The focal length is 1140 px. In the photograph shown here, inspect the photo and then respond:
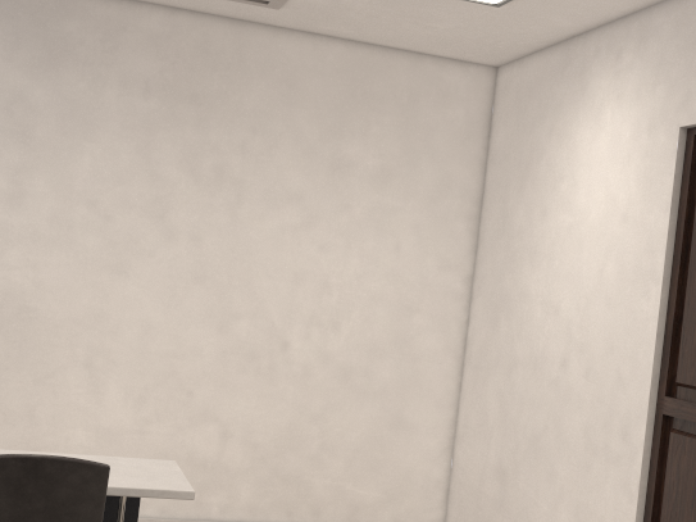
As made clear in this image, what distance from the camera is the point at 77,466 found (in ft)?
10.9

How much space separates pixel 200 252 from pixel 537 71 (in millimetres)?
2120

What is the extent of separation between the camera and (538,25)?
568 cm

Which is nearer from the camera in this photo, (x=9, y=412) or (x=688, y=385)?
(x=688, y=385)

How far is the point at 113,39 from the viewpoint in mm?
6248

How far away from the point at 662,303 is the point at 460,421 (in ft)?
7.38

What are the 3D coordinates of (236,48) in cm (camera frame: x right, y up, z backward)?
(-62, 119, -642)

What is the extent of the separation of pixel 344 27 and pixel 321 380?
1997mm

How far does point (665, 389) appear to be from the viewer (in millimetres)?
4643

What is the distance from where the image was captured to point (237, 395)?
6442 mm

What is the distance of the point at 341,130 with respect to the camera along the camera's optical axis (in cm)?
658

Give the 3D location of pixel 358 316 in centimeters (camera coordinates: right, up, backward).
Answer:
(6, -32, -662)

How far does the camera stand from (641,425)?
186 inches

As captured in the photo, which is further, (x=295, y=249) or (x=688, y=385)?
(x=295, y=249)

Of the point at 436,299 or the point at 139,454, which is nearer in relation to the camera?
the point at 139,454

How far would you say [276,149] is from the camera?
6484mm

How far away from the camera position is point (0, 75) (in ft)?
20.0

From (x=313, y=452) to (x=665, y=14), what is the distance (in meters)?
3.15

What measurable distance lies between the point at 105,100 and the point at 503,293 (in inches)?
95.3

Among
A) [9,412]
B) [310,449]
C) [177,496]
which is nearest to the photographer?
[177,496]

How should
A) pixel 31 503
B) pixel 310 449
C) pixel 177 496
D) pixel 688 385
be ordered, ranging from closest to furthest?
1. pixel 31 503
2. pixel 177 496
3. pixel 688 385
4. pixel 310 449

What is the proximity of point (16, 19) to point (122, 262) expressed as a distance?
139 cm

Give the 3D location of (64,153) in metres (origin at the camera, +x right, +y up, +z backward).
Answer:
(-1.52, 0.58, -6.19)
